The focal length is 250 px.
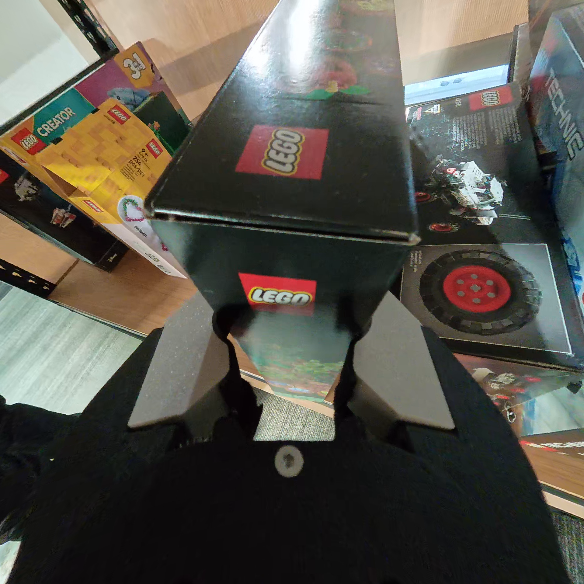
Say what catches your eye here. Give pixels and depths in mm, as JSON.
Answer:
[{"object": "yellow box", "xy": [95, 164], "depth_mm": 317}, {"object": "long black toy box", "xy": [284, 196], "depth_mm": 52}, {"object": "black truck-picture box", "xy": [480, 221], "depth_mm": 158}, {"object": "wooden shelf", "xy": [120, 300], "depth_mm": 496}]

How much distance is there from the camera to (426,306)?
14.3cm

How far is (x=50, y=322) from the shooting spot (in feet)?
5.901

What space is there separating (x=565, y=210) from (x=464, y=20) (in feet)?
1.822

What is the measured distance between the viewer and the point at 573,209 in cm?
13.0

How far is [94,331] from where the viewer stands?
157.3 centimetres

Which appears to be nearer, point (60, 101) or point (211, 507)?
point (211, 507)

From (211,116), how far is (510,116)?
25.5 cm

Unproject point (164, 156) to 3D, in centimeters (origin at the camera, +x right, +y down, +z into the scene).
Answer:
(-20.1, -21.2, 38.4)

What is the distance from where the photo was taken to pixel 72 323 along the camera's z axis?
5.570ft

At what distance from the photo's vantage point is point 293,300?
74 mm

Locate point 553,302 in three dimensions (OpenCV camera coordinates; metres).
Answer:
(0.130, 0.005, 0.122)

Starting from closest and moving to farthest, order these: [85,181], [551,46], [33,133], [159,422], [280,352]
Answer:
[159,422] → [280,352] → [551,46] → [85,181] → [33,133]

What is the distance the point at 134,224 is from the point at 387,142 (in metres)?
0.403

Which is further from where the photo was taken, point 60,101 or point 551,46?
point 60,101

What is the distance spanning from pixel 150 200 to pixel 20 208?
0.596m

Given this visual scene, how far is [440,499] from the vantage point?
0.146ft

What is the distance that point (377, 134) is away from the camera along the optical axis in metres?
0.062
